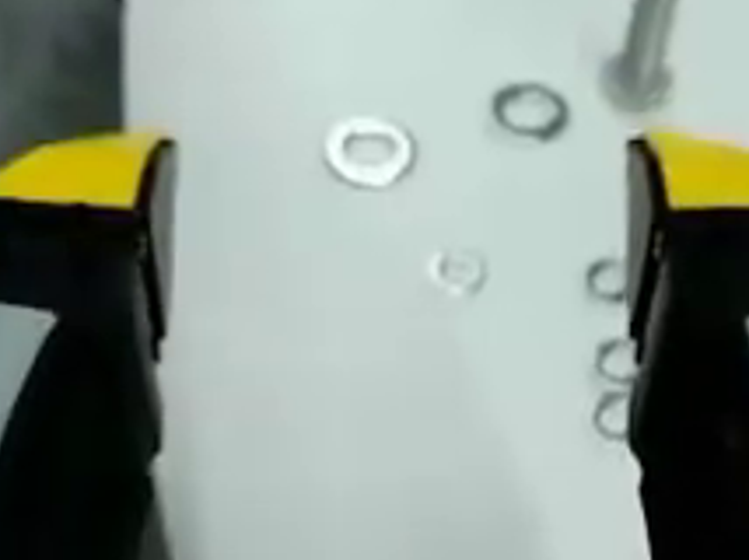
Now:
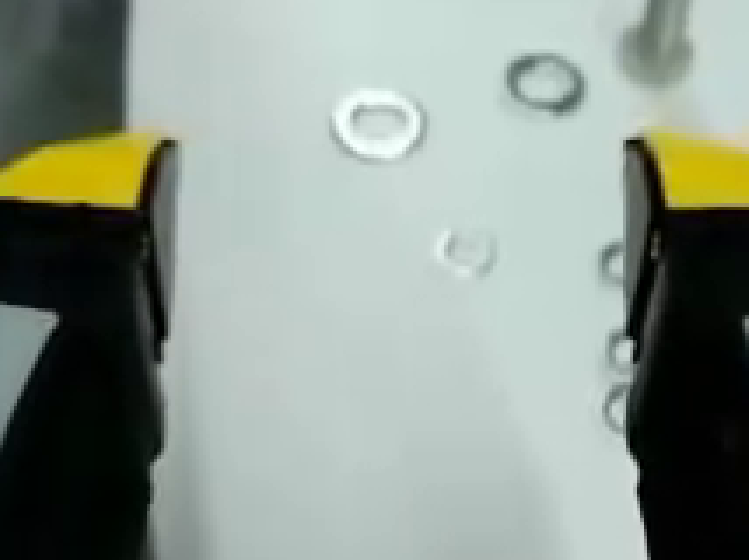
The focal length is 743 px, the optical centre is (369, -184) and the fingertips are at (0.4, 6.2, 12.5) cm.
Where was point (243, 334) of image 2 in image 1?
[239, 348]
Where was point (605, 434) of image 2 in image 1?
[596, 442]
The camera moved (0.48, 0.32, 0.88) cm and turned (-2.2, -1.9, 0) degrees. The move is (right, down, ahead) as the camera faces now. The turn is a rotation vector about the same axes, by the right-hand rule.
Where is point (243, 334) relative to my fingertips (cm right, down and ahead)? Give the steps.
Match in image 1: (239, 348)
Lens distortion: too large to triangulate
Depth ≈ 18.0 cm
Right of the camera ≈ -3.8 cm
Down from the camera ≈ 15.4 cm
From the fingertips = (right, down, depth) - fingertips = (-3.8, 15.4, 18.0) - (0.4, 6.2, 12.5) = (-4.2, 9.2, 5.5) cm
Would closing now pinch that exact spot? no
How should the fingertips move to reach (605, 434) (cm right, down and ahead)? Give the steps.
Match in image 1: (596, 442)
Lens distortion: too large to triangulate
Depth ≈ 14.2 cm
Right of the camera ≈ 6.4 cm
Down from the camera ≈ 16.8 cm
From the fingertips = (right, down, depth) - fingertips = (6.4, 16.8, 14.2) - (0.4, 6.2, 12.5) = (6.0, 10.6, 1.7) cm
Would closing now pinch that exact spot? no
